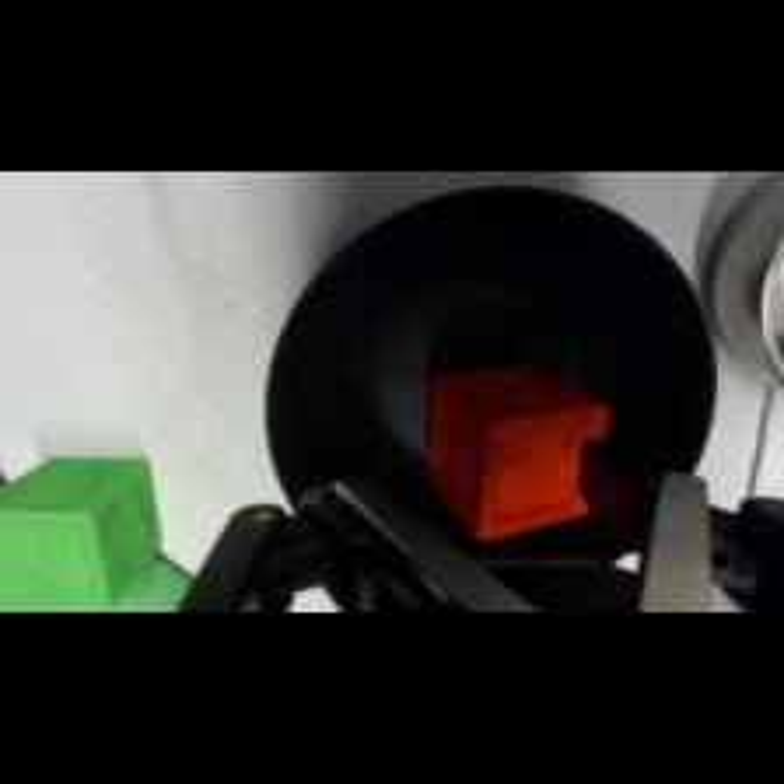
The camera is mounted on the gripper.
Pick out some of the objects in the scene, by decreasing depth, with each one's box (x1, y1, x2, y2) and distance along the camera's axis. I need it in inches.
black bowl: [266, 189, 718, 522]; 8.0 in
green cube: [0, 458, 161, 612]; 7.6 in
silver metal pot: [710, 175, 784, 385]; 7.4 in
red cube: [430, 368, 609, 542]; 6.3 in

